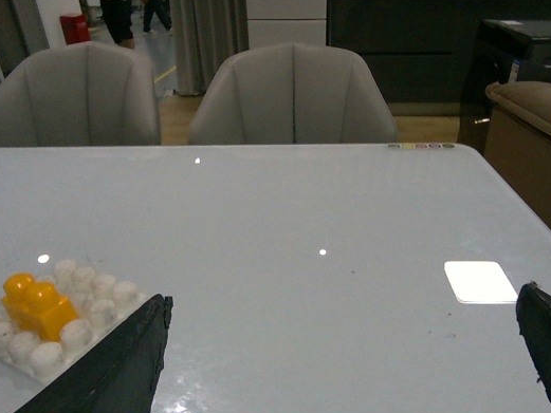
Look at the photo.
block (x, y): (37, 305)
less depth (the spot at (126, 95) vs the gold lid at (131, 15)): Not in view
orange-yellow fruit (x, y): Orange-yellow fruit not found
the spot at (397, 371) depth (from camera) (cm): 39.2
